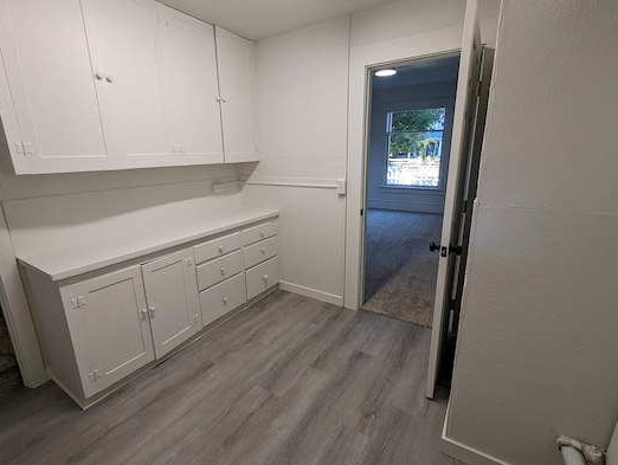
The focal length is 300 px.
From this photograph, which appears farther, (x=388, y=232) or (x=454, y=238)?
(x=388, y=232)

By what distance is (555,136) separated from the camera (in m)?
1.04

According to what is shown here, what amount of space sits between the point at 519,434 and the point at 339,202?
73.1 inches

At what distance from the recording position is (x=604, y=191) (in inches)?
39.8

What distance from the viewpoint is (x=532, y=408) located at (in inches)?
49.7

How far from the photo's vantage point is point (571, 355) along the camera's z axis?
45.4 inches

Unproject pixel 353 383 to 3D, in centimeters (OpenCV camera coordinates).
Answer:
(27, 96, 192)

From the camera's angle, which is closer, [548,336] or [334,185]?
[548,336]

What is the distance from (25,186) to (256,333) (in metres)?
1.82

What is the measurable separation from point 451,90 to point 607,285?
231 inches

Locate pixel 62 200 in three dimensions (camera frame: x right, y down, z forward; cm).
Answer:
(-162, -21, 187)

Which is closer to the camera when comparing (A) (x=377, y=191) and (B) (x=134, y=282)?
(B) (x=134, y=282)

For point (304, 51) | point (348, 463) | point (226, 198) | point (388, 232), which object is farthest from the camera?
point (388, 232)

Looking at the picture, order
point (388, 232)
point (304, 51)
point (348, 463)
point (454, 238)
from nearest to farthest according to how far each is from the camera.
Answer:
point (348, 463), point (454, 238), point (304, 51), point (388, 232)

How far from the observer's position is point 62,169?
161cm

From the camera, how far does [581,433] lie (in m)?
1.19

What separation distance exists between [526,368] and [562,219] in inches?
24.2

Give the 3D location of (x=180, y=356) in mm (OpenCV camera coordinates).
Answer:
(-943, 902, 2136)

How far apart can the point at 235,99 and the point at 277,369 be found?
7.47 feet

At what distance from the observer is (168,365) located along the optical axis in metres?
2.06

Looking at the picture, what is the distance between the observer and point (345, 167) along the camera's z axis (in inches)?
101

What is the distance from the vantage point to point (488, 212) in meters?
1.18

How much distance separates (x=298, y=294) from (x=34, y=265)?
83.2 inches
